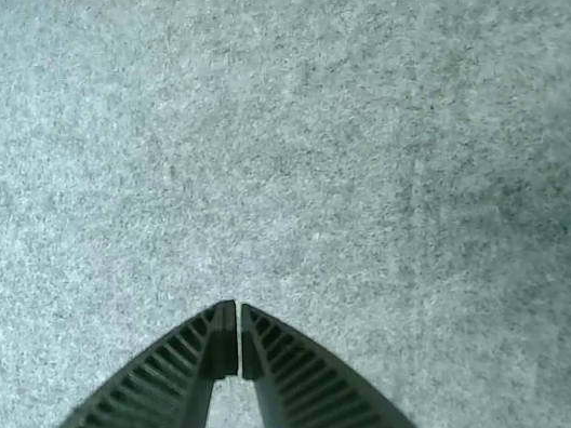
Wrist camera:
The picture puts the spot at (199, 296) at a depth of 26.4 centimetres.
From the spot at (512, 357) to the spot at (199, 296) it is 15.3 centimetres.
A straight line from the spot at (512, 320) to the spot at (406, 295) would be 4.3 centimetres long.
